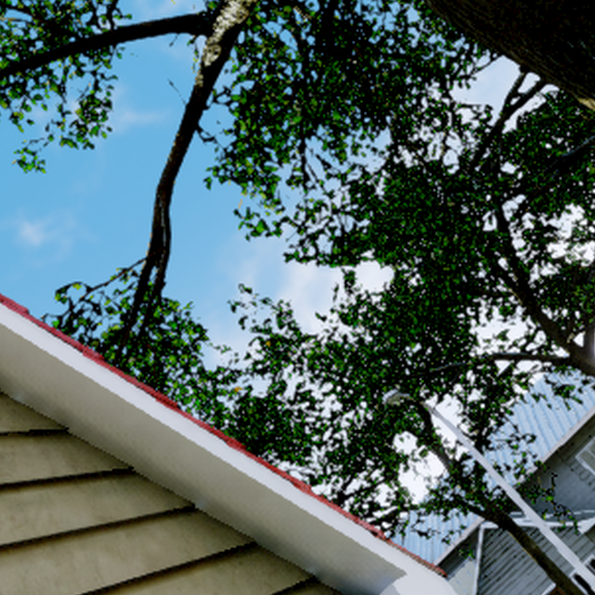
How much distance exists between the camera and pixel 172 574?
281cm

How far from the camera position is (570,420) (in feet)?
101

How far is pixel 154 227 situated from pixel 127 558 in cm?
456

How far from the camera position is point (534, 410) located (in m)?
34.5

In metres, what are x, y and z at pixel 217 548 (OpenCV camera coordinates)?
(-0.39, 1.14, 3.09)

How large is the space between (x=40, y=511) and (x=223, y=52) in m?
3.51

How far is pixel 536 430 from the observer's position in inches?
1295

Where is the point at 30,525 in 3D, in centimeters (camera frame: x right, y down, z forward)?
(-104, 86, 249)

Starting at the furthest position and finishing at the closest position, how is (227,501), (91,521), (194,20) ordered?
(194,20)
(227,501)
(91,521)

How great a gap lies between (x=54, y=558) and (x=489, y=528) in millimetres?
29750

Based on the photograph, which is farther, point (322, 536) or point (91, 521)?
point (322, 536)

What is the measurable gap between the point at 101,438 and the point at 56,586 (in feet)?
2.48

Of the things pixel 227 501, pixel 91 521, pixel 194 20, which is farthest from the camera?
pixel 194 20

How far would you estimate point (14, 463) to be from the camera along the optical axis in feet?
8.69

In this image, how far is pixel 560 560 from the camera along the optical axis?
91.4 ft

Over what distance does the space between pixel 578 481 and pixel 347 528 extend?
3043cm

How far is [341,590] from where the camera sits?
347 centimetres

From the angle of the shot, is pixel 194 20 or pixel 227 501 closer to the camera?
pixel 227 501

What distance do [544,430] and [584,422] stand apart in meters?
2.54

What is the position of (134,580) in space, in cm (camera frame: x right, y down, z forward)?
(-67, 111, 266)

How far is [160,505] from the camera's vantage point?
3.04m

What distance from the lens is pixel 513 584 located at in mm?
28793

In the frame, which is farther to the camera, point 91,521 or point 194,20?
point 194,20
